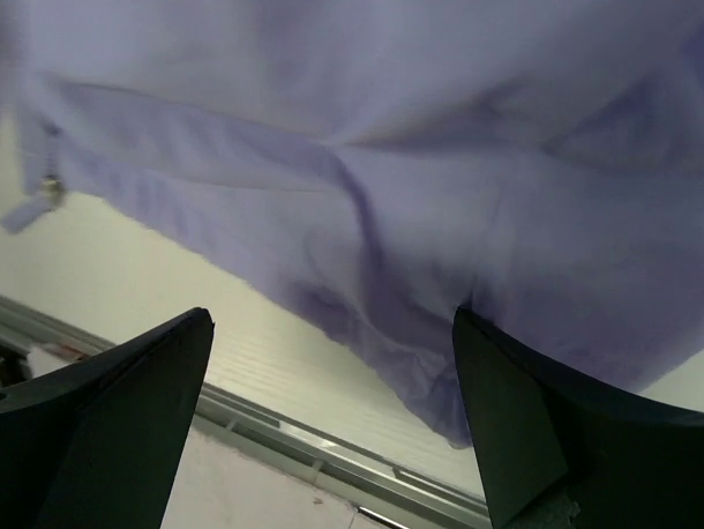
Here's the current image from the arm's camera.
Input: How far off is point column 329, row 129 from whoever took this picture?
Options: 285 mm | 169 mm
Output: 169 mm
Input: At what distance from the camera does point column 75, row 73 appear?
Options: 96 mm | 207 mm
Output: 207 mm
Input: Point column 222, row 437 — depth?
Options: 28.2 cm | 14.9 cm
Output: 28.2 cm
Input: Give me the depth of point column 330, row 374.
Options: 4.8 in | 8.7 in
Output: 8.7 in
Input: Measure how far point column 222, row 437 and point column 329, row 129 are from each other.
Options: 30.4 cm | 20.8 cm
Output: 20.8 cm
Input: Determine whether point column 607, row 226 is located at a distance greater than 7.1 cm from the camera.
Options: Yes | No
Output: Yes
